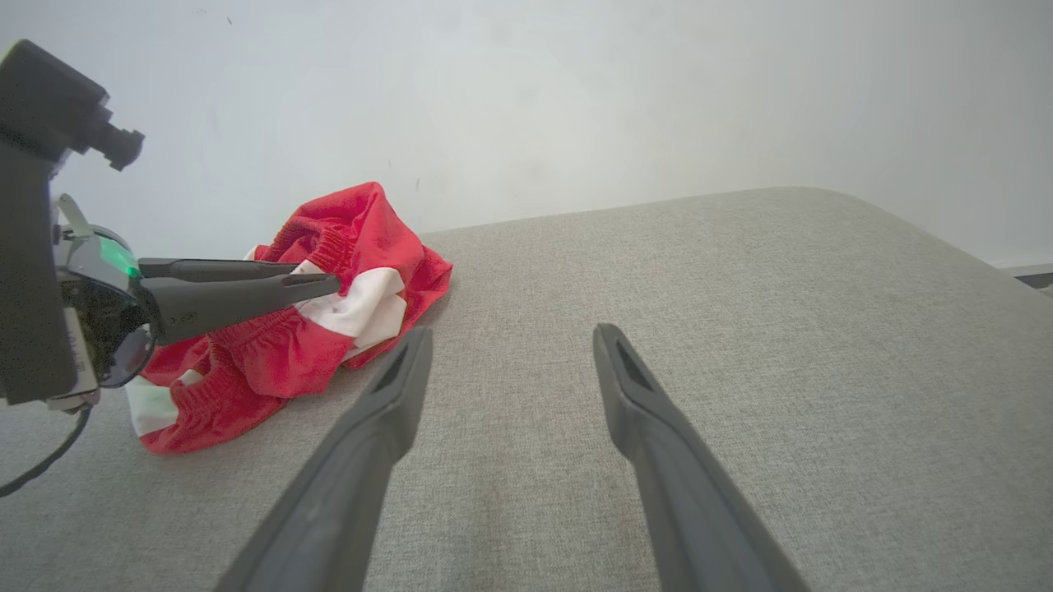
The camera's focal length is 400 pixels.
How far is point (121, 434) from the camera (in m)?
0.218
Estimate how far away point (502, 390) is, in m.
0.211
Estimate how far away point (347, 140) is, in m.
0.570
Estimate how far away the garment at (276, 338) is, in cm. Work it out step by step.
Physical size ≈ 17.6 cm
Opposite edges: (151, 450), (404, 224)
Size in the image = sqrt((404 - 151)^2 + (450 - 224)^2) = 339 px
Depth = focal length * physical size / size in the image = 400 * 17.6 / 339 = 20.8 cm
